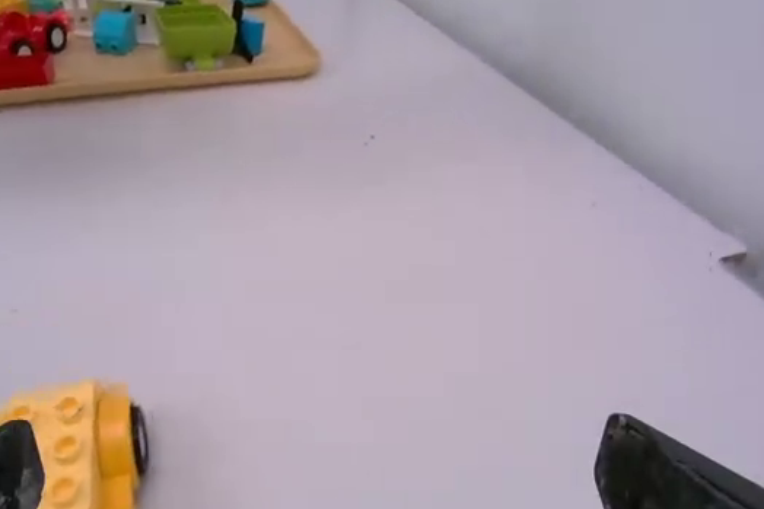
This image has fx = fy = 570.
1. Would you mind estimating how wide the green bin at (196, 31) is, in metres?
0.066
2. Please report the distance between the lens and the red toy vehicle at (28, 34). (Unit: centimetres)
51.8
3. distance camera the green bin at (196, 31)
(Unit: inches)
19.5
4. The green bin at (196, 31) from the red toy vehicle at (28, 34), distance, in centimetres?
16.0
